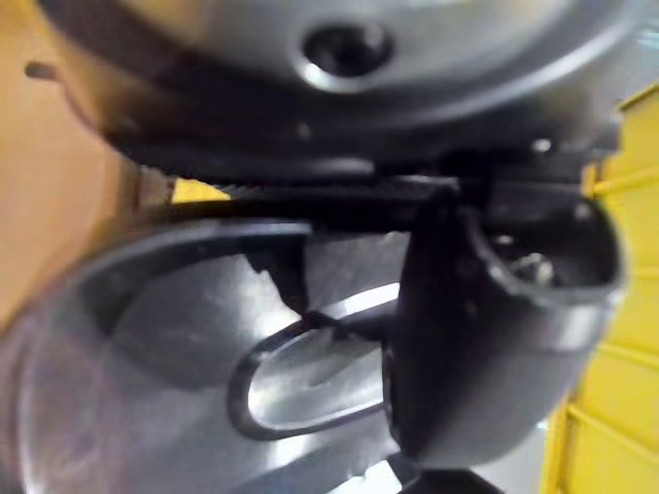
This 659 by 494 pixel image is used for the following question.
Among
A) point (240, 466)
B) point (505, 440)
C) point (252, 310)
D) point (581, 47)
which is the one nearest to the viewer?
point (581, 47)

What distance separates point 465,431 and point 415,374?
0.01 m

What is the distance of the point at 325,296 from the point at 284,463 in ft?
0.24

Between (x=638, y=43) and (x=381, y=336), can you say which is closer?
(x=638, y=43)

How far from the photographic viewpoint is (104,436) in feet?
0.28

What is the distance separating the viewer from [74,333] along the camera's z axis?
7.1 cm

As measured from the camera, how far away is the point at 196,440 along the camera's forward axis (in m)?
0.10

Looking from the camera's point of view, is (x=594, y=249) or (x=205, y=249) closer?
(x=594, y=249)

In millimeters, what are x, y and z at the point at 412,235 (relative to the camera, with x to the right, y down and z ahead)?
(15, -7, 68)

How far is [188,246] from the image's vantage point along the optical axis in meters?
0.07

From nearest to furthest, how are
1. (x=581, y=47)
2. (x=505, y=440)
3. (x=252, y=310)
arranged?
1. (x=581, y=47)
2. (x=505, y=440)
3. (x=252, y=310)

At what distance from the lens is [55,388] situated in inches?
2.86

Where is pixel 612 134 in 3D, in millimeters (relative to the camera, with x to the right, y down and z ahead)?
(46, -23, 53)

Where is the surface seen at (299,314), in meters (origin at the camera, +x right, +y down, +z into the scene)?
(-0.014, 0.016, 0.096)

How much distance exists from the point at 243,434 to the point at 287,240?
76 mm

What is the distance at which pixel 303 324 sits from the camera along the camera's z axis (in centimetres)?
9.8

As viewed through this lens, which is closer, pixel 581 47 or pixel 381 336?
pixel 581 47

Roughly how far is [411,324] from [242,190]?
0.05 meters

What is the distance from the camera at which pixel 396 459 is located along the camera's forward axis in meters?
0.16

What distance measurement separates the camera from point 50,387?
7.2 centimetres

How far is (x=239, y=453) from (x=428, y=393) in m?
0.08

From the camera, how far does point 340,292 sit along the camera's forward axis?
96 mm
